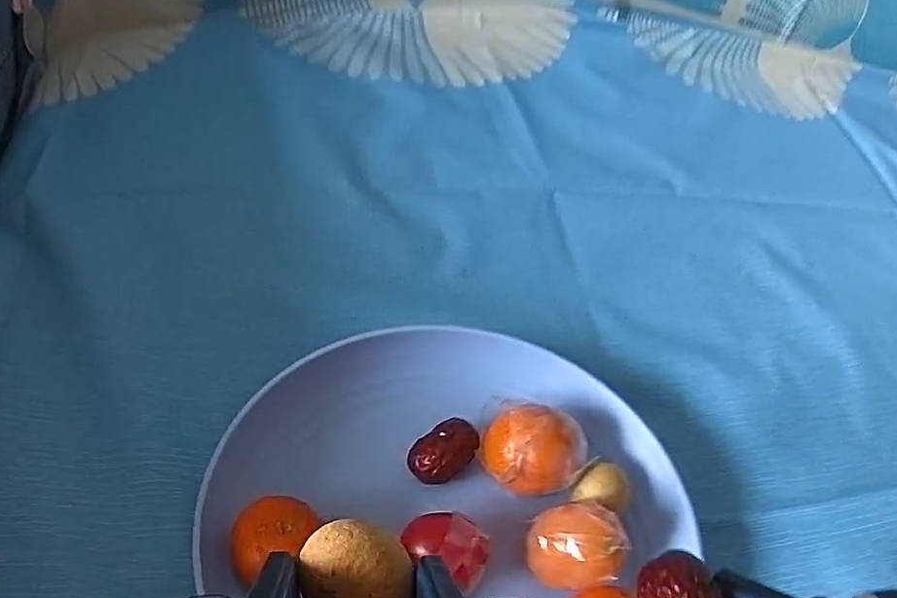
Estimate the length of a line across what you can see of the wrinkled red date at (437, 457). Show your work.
True size ≈ 3.2 cm
Opposite edges: (414, 476), (475, 428)
Apparent size = √((475 − 414)² + (476 − 428)²) = 78 px
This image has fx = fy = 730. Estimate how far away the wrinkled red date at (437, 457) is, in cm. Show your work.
Distance from the camera = focal length × true size ÷ apparent size = 730 × 3.2 ÷ 78 = 29.9 cm
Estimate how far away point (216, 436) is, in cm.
30.4
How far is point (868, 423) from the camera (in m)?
0.332
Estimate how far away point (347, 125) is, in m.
0.434
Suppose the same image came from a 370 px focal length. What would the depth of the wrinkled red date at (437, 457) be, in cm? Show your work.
Distance from the camera = focal length × true size ÷ apparent size = 370 × 3.2 ÷ 78 = 15.2 cm
